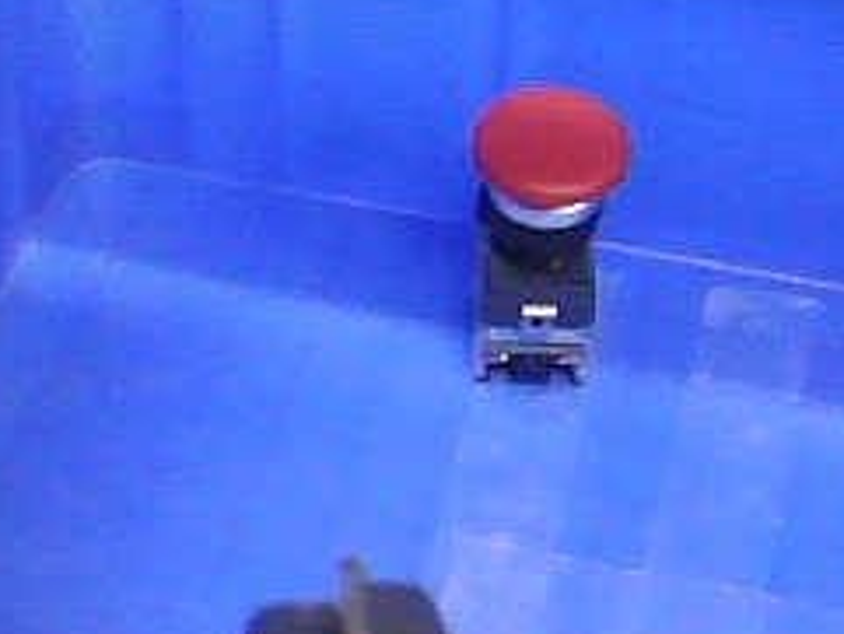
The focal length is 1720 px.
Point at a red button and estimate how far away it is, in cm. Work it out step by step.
Location: (551, 145)
Edges: (474, 148), (628, 148)
Span in pixels = 628 − 474 = 154 px
True span ≈ 3.7 cm
Depth = focal length × true span / span in pixels = 1720 × 3.7 / 154 = 41.3 cm
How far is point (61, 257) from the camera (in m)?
0.500
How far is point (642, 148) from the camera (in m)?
0.469
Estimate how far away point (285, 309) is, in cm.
48.6
